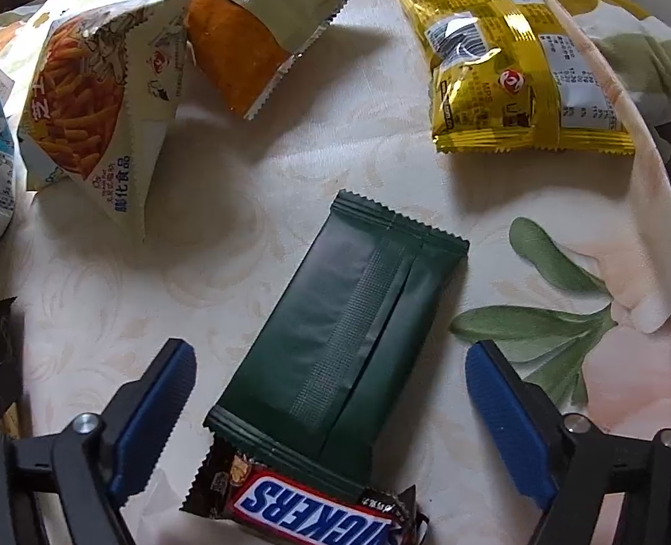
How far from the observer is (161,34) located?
0.357 feet

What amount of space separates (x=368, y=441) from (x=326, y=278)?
49mm

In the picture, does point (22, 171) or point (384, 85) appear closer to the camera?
point (384, 85)

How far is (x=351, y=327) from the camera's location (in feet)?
0.35

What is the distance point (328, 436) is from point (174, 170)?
0.12 meters

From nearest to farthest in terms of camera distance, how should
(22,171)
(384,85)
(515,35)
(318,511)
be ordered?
(318,511), (515,35), (384,85), (22,171)

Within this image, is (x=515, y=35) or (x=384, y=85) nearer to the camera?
(x=515, y=35)

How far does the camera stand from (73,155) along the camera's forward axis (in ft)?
0.40

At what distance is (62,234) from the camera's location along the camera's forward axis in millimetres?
152

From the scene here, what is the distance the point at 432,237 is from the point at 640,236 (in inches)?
3.41

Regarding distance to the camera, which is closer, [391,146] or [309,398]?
[309,398]

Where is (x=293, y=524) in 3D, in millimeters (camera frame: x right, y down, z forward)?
(-11, 71, 89)

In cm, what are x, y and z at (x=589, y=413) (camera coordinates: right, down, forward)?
(8.3, 4.8, 9.7)

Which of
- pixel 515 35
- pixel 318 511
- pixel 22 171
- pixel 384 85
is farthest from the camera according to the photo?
pixel 22 171

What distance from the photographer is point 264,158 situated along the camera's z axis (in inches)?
5.67

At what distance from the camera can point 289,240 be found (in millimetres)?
132

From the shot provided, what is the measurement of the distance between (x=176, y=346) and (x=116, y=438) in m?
0.04

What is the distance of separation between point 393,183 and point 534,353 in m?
0.08

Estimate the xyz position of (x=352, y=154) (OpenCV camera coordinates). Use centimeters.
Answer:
(0.6, -4.5, 13.9)

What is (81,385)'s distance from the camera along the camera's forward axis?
128mm

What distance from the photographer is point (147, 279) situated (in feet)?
0.45

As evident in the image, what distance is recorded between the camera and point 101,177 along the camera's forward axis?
0.12 m

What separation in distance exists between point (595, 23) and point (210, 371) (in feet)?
1.57
